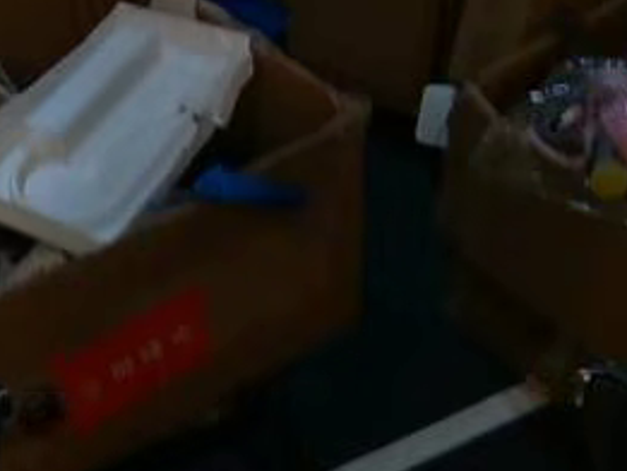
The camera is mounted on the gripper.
**Question:** Tell me how far into the scene pixel (188, 255) sits, measured from the camera. (Unit: inches)
**Answer:** Estimated at 20.7 in.

**Question:** Camera-to-pixel (162, 162) range, in inches?
**Answer:** Roughly 21.1 in.

**Question:** Tell me the distance between the camera and pixel (123, 224). (Unit: inches)
**Answer:** Maybe 19.6 in.

**Question:** Which is the closer of the two, pixel (462, 210) or pixel (116, 142)?
**Answer:** Pixel (116, 142), I think.

**Question:** Which has the larger depth value, pixel (594, 400) or pixel (46, 455)?
**Answer:** Pixel (46, 455) is further away.

**Question:** How far is pixel (162, 162) located from pixel (594, 400), in inches?
**Answer:** Somewhere around 17.3 in.

**Question:** Estimate, in the real 3D scene, the distance from pixel (123, 224) to pixel (46, 455). (Unit: inches)
**Answer:** ~6.2 in

